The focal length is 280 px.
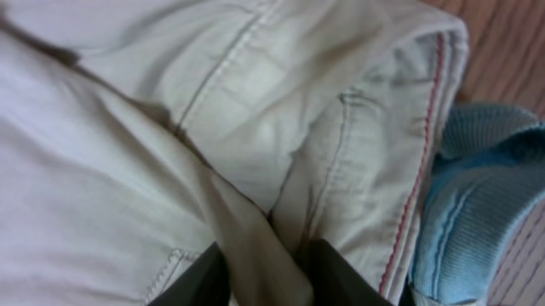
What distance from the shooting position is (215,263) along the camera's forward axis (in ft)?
0.24

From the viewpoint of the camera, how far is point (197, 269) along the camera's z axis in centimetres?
6.9

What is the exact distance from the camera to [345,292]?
0.193ft

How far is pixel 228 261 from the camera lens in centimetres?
8.7

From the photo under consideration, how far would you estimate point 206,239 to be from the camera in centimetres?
9.9

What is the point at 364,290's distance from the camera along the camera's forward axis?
0.06m

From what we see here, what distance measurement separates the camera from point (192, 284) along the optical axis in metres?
0.06
